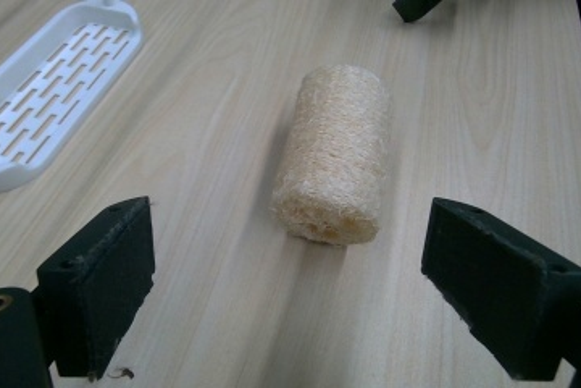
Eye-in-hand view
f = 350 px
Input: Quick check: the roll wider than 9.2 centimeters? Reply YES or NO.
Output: NO
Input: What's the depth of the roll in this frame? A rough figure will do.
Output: Around 14 centimeters
